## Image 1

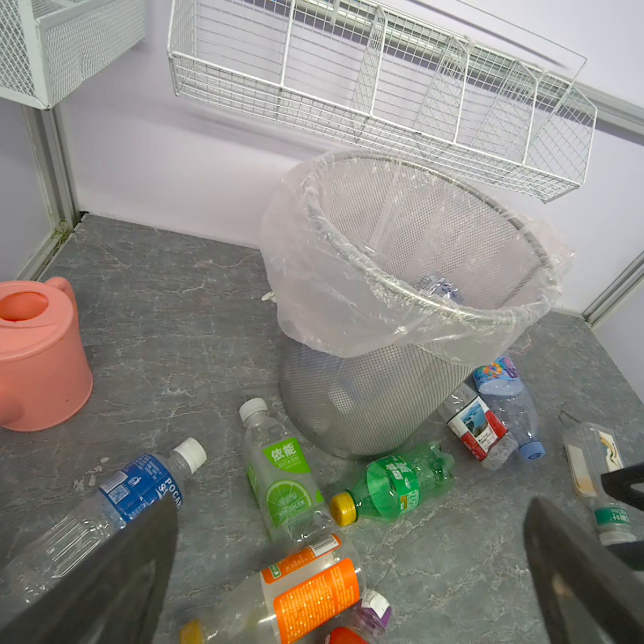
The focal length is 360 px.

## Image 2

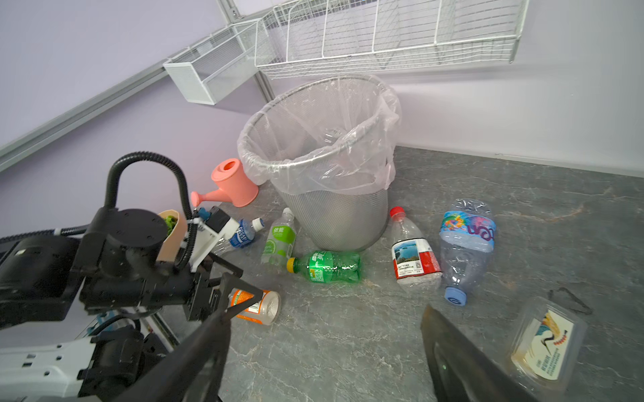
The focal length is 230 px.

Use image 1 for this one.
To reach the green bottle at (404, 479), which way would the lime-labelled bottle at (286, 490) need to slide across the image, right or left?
right
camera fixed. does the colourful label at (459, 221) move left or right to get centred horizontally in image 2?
left
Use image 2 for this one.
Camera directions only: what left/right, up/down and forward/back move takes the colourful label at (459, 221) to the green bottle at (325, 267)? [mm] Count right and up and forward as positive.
-259, -86, 12
